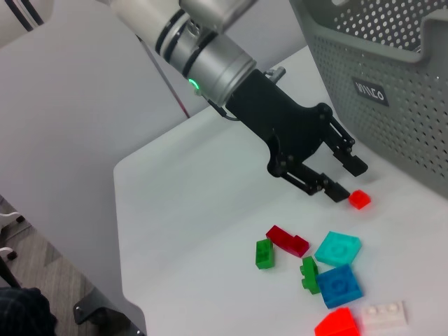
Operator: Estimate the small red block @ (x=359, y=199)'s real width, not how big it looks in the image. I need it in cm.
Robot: That'd be about 1.9 cm.
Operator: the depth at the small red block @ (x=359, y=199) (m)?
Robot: I'd estimate 0.439 m.
